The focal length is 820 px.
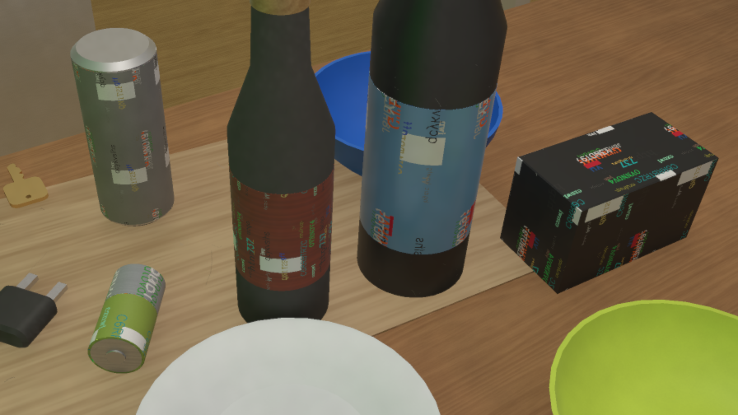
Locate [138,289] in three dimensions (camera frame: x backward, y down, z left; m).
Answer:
(-0.502, 0.050, 0.140)

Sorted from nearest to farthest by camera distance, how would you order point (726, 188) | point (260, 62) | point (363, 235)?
point (260, 62)
point (363, 235)
point (726, 188)

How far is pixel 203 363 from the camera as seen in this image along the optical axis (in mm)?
480

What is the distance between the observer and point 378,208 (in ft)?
1.704

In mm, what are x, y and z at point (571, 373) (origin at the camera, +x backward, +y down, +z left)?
(-483, 97, -118)

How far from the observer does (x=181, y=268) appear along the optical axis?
0.563 meters

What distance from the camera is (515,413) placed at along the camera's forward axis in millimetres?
489

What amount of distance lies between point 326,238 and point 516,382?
0.147 m

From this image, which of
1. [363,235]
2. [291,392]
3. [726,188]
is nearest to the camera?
[291,392]

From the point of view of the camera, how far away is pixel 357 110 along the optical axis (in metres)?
0.698

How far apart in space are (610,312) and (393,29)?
0.217 meters

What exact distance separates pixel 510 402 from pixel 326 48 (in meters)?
2.207

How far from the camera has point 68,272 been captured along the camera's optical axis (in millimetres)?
554

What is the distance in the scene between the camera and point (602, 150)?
0.569 metres

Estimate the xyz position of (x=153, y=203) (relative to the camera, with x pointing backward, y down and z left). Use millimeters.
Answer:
(-583, -3, 152)

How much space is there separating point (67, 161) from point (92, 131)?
122 mm

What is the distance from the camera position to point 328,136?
44.7cm

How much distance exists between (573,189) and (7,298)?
363mm

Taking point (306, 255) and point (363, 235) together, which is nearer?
point (306, 255)

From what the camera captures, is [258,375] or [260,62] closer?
[260,62]

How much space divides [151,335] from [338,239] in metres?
0.157

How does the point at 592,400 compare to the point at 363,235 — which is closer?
the point at 592,400

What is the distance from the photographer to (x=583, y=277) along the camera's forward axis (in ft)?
1.870
